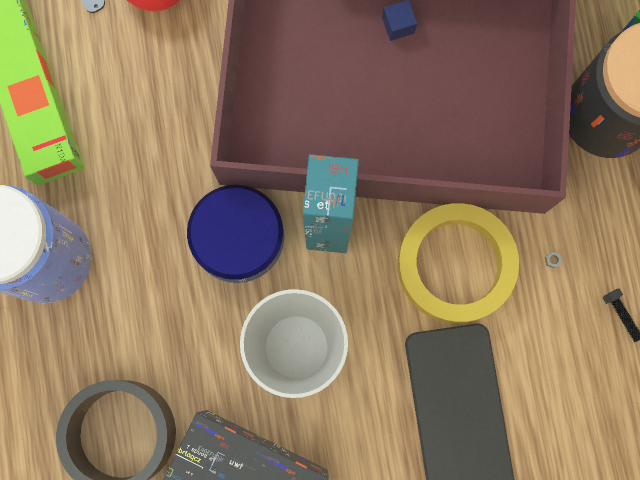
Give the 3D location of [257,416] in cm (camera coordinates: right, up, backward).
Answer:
(-5.5, -15.7, -83.2)

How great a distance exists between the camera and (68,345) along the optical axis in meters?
0.84

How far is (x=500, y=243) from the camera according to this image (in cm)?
83.1

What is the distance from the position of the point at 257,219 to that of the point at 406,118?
0.17m

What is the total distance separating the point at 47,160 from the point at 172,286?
0.16 meters

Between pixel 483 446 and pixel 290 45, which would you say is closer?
pixel 483 446

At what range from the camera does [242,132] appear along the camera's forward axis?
0.87 meters

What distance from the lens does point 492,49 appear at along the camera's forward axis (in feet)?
2.89

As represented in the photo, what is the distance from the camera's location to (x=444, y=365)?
32.69 inches

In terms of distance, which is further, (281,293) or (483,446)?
(483,446)

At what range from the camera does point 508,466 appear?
2.680 ft

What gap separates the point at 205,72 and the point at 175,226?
0.489ft

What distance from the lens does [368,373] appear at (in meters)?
0.84

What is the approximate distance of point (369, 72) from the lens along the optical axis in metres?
0.88

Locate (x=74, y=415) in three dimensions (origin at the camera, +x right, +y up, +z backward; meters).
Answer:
(-0.208, -0.149, -0.794)

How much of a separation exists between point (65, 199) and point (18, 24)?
0.534ft

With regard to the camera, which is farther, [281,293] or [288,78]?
[288,78]
